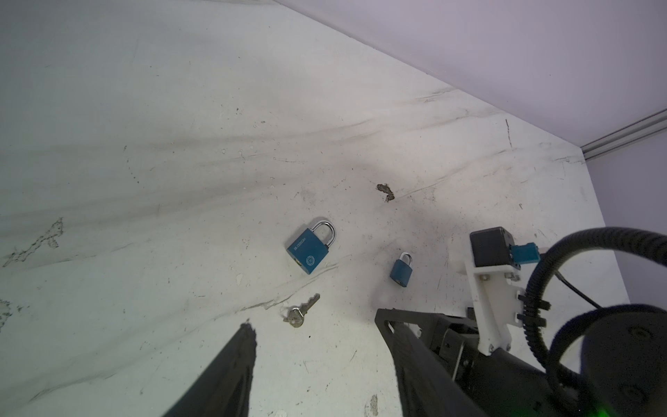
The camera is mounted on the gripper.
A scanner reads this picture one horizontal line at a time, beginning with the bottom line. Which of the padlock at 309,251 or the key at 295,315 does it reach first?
the key
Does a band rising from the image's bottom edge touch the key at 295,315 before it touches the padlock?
yes
